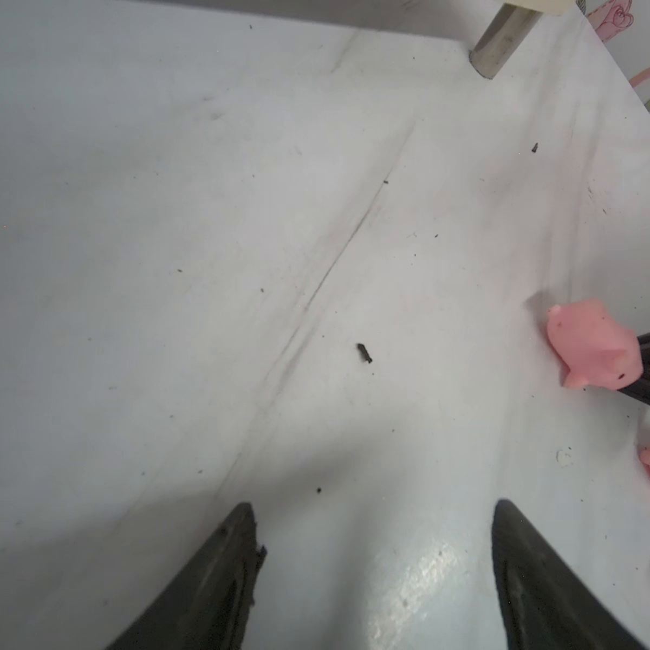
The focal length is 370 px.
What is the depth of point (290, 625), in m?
0.10
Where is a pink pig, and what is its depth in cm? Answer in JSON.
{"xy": [596, 346], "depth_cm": 17.3}
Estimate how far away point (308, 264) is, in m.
0.14
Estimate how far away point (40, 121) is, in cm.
11.0
